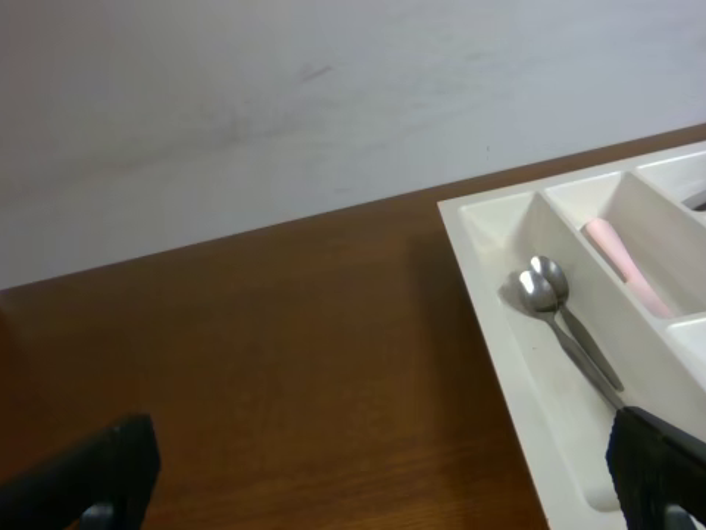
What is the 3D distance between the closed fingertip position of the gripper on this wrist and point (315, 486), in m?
0.217

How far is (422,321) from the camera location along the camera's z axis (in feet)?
1.279

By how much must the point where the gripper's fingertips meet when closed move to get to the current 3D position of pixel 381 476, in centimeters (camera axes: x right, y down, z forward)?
(1.1, 9.0, 18.4)

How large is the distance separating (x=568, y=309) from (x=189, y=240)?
1.628ft

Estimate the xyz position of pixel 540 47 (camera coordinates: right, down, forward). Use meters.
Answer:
(0.218, -0.251, 0.536)

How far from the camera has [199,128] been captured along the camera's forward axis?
589mm

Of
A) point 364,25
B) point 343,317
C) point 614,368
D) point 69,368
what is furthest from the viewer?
point 364,25

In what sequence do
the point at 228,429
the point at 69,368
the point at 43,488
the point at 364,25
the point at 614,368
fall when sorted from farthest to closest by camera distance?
the point at 364,25, the point at 69,368, the point at 228,429, the point at 614,368, the point at 43,488

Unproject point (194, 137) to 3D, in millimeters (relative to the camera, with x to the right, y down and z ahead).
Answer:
(-191, -155, 594)

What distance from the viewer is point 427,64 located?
1.799ft

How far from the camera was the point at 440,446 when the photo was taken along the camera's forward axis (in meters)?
0.285

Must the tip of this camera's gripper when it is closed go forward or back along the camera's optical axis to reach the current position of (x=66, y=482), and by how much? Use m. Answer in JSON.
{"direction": "back", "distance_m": 0.022}

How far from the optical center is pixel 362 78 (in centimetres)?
55.7

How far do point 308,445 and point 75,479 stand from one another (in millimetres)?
255

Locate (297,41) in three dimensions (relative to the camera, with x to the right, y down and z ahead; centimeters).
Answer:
(-6.1, -25.0, 54.0)

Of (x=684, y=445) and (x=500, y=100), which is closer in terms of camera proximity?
(x=684, y=445)

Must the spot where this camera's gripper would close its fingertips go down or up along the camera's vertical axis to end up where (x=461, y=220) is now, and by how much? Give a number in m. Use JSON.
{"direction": "up", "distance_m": 0.074}

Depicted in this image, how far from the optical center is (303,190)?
624 mm

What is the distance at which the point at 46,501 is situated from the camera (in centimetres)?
6.9

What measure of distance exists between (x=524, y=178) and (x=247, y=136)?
0.341 meters

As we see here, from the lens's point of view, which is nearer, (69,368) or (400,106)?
(69,368)

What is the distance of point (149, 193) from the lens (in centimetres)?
62.9

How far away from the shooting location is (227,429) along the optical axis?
34.9 cm

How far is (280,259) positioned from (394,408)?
277mm

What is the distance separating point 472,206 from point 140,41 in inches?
16.19

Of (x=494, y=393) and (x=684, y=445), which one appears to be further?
(x=494, y=393)

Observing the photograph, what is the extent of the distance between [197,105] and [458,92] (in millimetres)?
309
